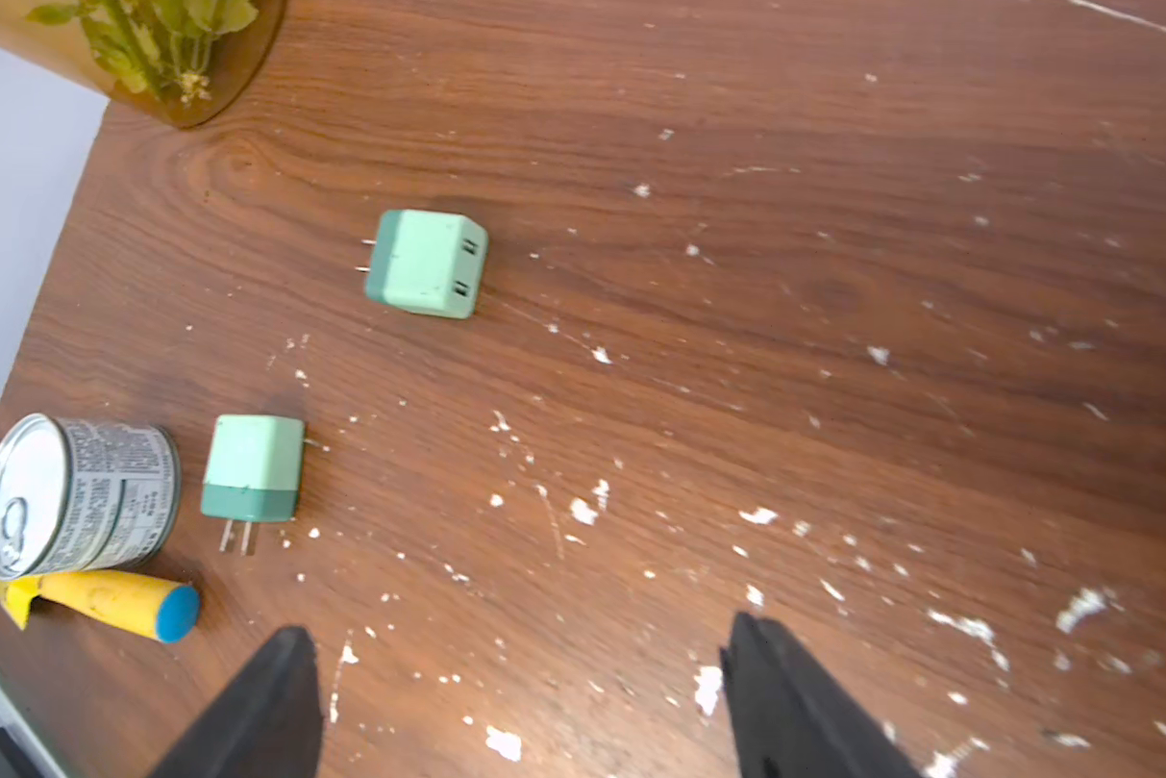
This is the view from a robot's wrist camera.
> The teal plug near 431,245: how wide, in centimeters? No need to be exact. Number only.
5
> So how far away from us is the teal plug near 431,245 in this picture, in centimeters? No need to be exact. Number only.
30
